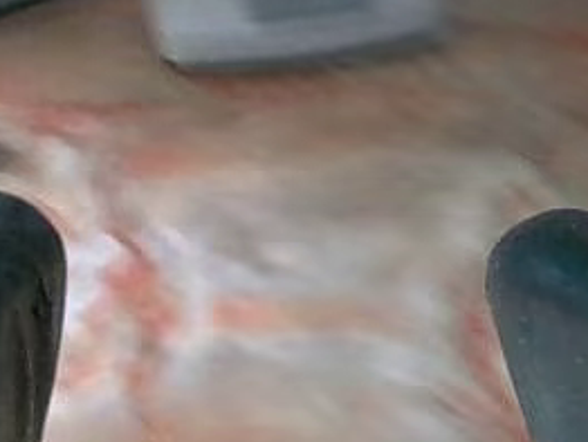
The distance separating the surface at (32, 364) and the surface at (151, 169) is roughly 503 mm.
The distance separating the surface at (241, 185) and the surface at (351, 263) is roughly 106 mm.
The distance separating the surface at (209, 63) and the surface at (322, 16) is roughly 95 mm.
Of the surface at (322, 16) and the surface at (485, 189), the one nearer the lens is the surface at (485, 189).
The distance between the lens and the surface at (32, 364) is 86 mm.
